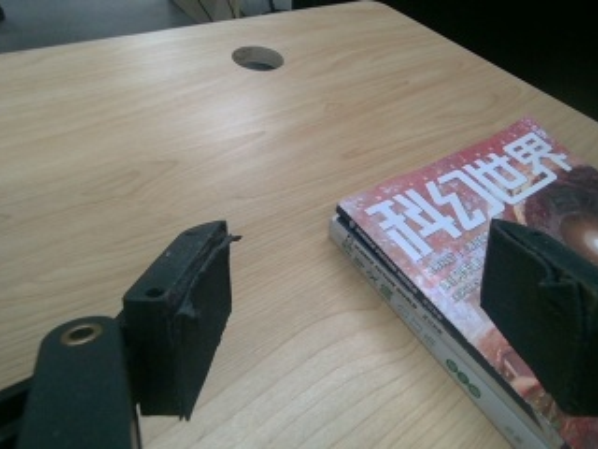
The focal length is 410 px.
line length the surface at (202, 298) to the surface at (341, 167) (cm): 22.8
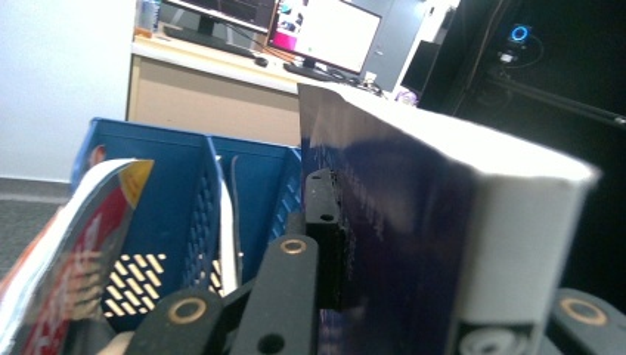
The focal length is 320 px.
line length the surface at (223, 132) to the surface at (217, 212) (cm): 138.7
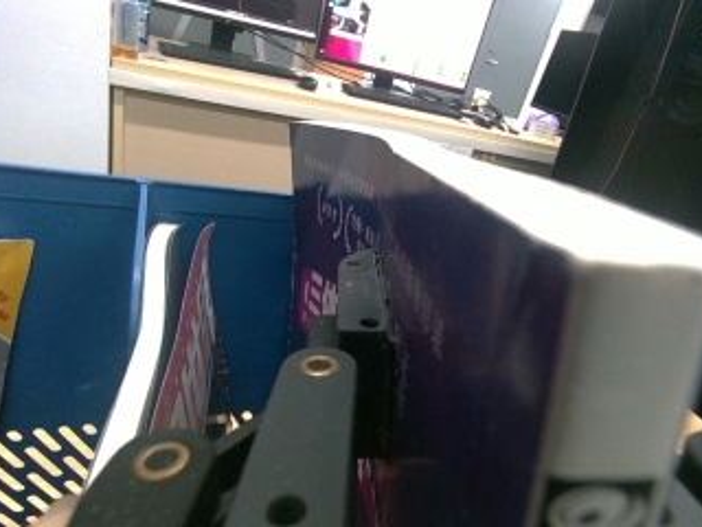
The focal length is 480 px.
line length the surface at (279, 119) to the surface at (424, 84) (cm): 73.6
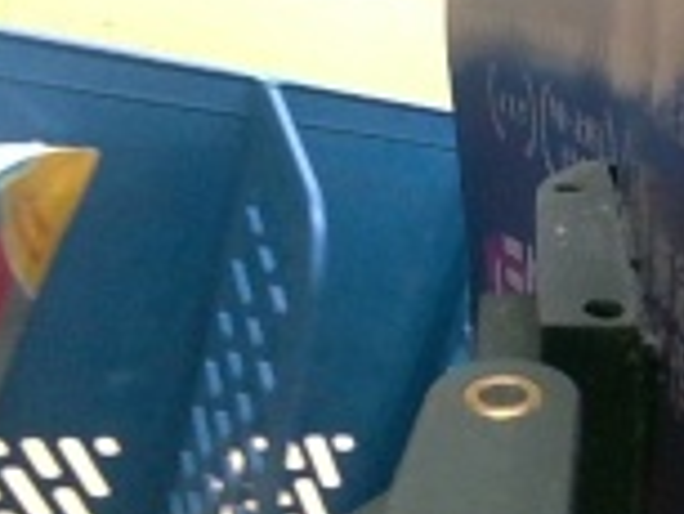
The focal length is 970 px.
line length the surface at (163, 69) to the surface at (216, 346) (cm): 8.4
